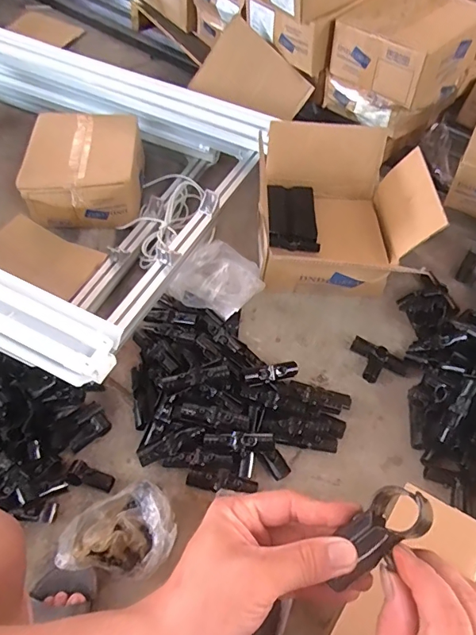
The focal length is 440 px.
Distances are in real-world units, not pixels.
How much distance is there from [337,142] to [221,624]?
1141mm

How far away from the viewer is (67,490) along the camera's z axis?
798 millimetres

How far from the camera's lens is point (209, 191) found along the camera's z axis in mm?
1059

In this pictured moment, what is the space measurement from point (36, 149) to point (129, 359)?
2.139ft

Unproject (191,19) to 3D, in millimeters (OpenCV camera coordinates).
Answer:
(-170, -1091, 1623)

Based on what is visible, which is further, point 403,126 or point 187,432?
point 403,126

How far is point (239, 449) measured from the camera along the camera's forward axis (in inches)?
32.13

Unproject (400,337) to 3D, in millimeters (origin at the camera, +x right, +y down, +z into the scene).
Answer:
(377, 47, 1030)

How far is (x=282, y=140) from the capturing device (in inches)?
45.07

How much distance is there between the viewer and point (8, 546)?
365 millimetres

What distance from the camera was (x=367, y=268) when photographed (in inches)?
40.08

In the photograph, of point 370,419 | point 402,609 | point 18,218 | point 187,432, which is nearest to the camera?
point 402,609

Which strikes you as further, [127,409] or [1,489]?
[127,409]

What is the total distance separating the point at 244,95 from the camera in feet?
4.714

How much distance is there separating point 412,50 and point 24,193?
1.031 metres

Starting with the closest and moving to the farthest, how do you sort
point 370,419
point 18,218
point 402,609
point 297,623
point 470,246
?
1. point 402,609
2. point 297,623
3. point 370,419
4. point 18,218
5. point 470,246

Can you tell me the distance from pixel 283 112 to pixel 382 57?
13.20 inches

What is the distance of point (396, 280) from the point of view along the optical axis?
1.147m

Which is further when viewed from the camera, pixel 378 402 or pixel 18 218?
pixel 18 218

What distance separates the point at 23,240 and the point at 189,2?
1092mm

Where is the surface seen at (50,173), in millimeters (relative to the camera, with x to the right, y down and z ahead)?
(-492, -378, 1163)

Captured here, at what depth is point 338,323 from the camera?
3.453 feet

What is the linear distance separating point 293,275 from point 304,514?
0.781m
